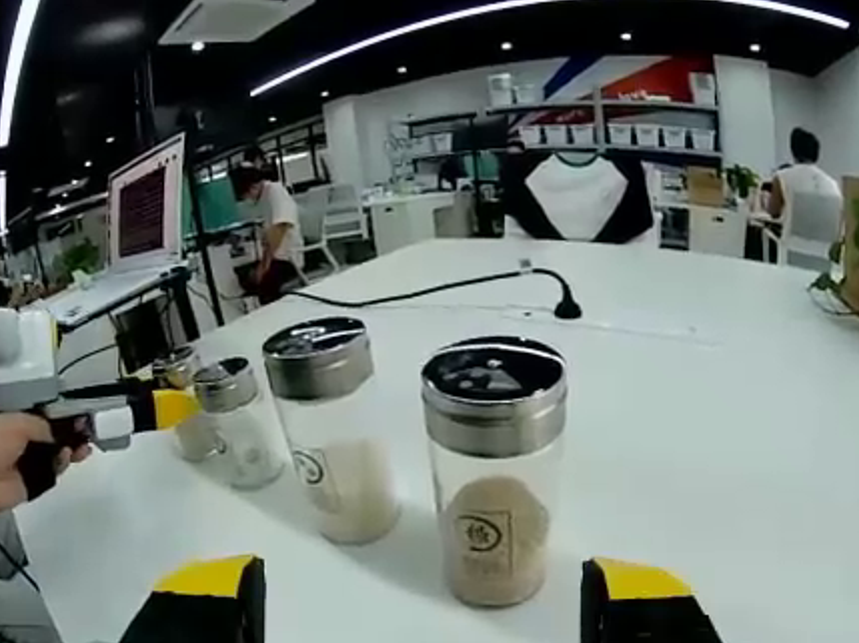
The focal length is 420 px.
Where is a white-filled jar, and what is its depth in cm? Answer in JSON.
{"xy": [317, 359], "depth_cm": 18.4}
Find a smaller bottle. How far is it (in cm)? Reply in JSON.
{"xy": [233, 415], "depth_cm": 25.6}
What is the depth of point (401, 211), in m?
3.331
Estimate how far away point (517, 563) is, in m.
0.166
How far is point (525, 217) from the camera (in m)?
1.187
